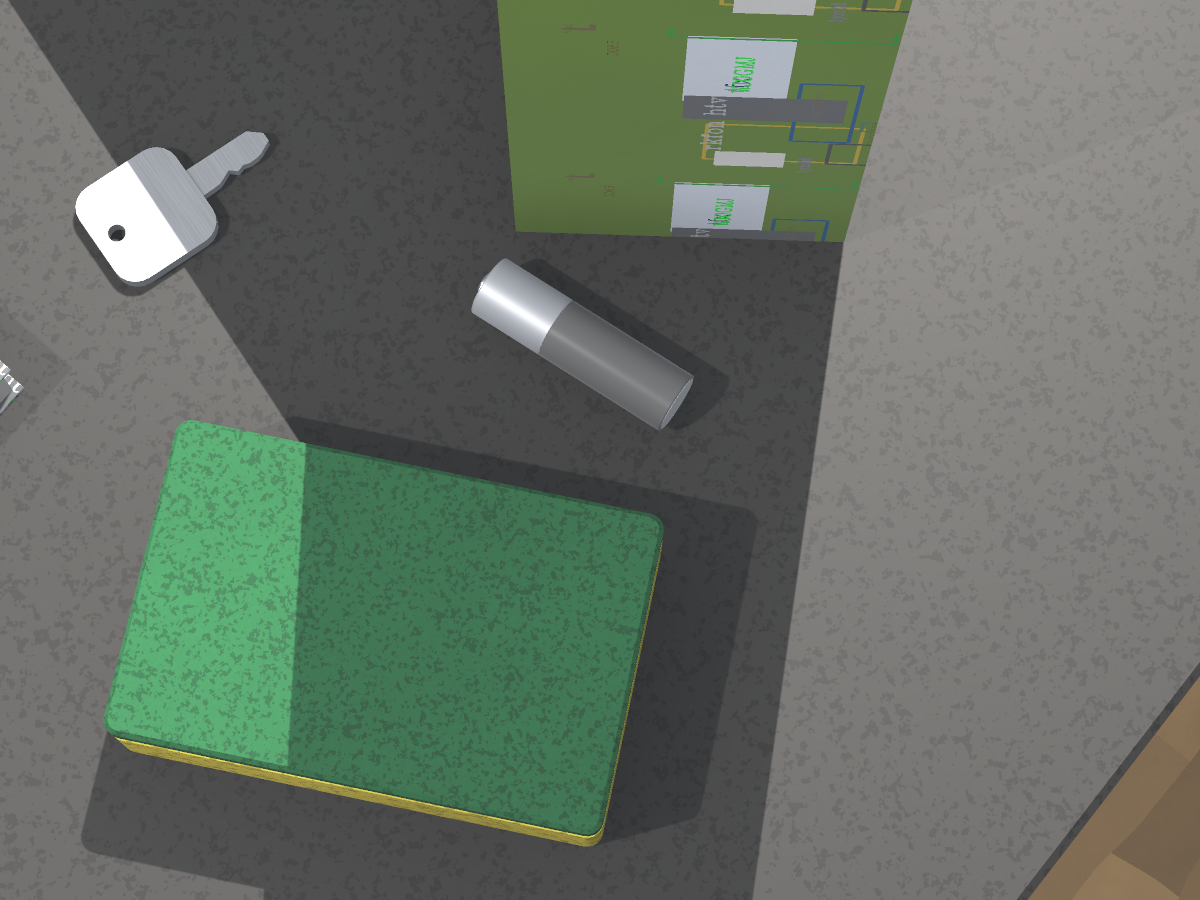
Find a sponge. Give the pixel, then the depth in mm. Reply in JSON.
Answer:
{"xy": [386, 632], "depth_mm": 603}

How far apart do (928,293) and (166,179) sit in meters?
0.173

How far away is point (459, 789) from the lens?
0.595 m

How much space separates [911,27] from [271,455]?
180mm

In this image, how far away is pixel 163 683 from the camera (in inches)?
23.62

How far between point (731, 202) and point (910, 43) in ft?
0.226

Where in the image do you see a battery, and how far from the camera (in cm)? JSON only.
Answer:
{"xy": [581, 343], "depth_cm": 63.2}

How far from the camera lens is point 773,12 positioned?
52.1cm

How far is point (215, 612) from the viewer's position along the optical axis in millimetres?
603

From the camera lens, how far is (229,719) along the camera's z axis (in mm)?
598

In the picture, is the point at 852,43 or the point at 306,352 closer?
the point at 852,43

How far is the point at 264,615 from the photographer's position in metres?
0.603

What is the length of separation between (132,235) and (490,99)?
0.087m

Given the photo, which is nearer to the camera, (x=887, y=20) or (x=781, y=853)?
(x=887, y=20)

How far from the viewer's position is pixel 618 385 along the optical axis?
632 mm

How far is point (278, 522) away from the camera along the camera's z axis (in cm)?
60.8

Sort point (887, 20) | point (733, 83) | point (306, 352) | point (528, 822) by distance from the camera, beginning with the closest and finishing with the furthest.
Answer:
point (887, 20)
point (733, 83)
point (528, 822)
point (306, 352)

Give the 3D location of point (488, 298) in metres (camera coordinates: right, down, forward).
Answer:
(-0.025, -0.033, 0.636)

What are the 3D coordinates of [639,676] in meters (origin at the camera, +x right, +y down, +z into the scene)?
(0.009, 0.049, 0.629)
